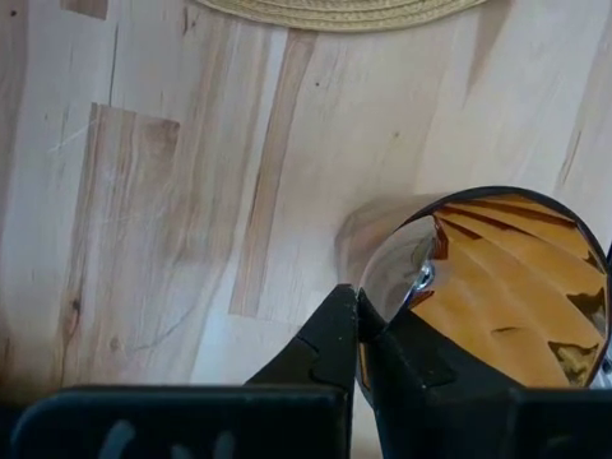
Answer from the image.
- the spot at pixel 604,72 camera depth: 24.5 centimeters
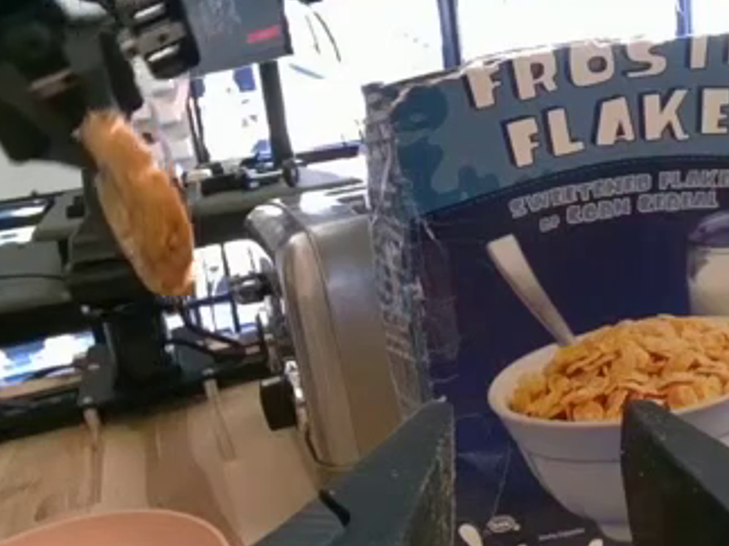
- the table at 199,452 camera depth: 62.8 centimeters
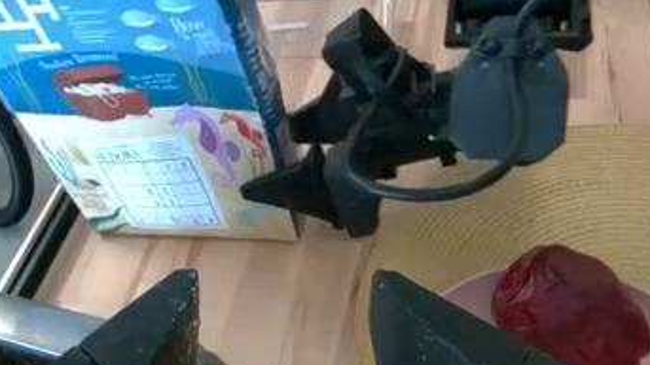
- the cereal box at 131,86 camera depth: 39.9 centimeters
